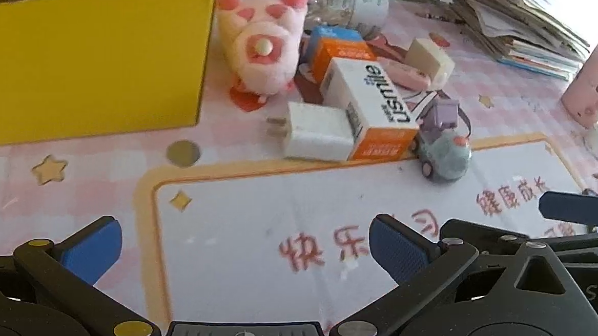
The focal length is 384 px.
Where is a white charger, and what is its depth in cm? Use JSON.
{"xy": [315, 131], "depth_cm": 28.9}
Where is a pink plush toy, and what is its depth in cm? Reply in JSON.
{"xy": [259, 42], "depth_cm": 30.0}
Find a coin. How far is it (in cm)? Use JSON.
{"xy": [182, 154], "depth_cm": 28.4}
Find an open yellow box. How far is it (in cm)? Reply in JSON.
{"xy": [40, 59], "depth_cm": 21.6}
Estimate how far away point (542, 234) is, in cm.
28.8
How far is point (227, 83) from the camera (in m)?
0.35
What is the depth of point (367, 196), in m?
0.29
